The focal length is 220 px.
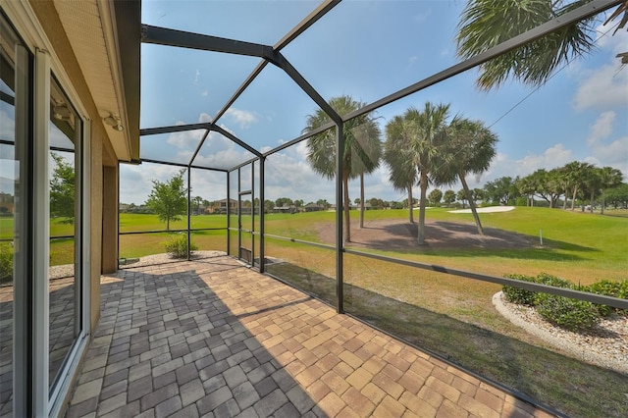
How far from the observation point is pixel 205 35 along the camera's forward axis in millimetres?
2094

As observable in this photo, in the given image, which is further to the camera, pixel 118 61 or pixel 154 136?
pixel 154 136

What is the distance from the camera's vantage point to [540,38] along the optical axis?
63.3 inches

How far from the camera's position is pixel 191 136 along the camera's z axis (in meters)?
4.89

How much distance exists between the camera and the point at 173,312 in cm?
325

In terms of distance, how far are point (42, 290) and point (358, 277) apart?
3.13 metres

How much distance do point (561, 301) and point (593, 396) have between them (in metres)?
0.76

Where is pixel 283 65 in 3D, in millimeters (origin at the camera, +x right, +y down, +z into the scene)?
(-349, -1625, 2508)

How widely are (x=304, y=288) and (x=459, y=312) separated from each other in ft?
8.12

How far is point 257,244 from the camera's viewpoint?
5.52 metres

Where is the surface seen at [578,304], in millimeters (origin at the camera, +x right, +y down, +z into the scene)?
(2519, 911, 2113)

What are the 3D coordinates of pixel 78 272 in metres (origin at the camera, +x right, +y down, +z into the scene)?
(-2.38, 0.64, 2.24)

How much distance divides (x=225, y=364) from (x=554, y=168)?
333 centimetres

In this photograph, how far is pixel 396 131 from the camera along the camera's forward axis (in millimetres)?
2680

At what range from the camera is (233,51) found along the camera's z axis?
2.20m

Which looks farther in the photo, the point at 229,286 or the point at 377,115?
the point at 229,286

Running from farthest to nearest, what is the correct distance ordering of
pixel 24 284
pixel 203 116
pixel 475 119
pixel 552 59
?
pixel 203 116
pixel 475 119
pixel 552 59
pixel 24 284

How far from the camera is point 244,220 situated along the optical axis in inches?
242

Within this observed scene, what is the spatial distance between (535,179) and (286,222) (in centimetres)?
369

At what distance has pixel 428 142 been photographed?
8.01 ft

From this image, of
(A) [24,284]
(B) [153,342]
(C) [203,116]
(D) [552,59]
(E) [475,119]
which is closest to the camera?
(A) [24,284]

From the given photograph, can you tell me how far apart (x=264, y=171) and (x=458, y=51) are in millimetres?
3865
